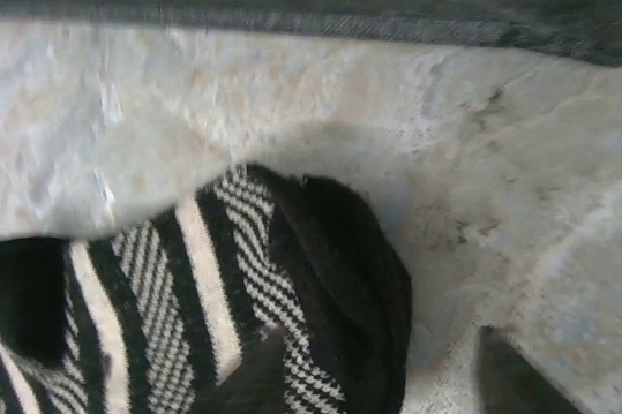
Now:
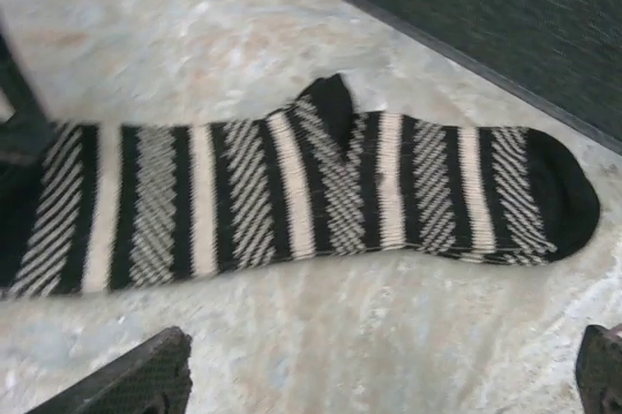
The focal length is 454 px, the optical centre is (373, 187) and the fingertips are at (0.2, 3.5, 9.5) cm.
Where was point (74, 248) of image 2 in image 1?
out of view
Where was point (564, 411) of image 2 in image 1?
out of view
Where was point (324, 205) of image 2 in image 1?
out of view
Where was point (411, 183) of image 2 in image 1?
[143, 355]
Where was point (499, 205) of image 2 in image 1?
[259, 347]
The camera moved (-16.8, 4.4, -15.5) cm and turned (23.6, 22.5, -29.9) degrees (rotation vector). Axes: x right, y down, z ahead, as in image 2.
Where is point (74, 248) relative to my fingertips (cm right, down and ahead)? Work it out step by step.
In image 1: out of view, so can't triangulate
Depth ≈ 18.9 cm
Right of the camera ≈ -12.7 cm
Down from the camera ≈ 2.6 cm
Offset = (right, down, depth) − fingertips = (-12.7, 2.6, 18.9) − (0.2, 3.5, 9.5) = (-12.9, -0.9, 9.4) cm
Between the fingers? no
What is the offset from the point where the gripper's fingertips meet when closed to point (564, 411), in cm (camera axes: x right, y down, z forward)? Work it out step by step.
In image 1: out of view, so can't triangulate
Depth ≈ 19.3 cm
Right of the camera ≈ 8.3 cm
Down from the camera ≈ 9.7 cm
Offset = (right, down, depth) − fingertips = (8.3, 9.7, 19.3) − (0.2, 3.5, 9.5) = (8.1, 6.2, 9.8) cm
Between the fingers? no
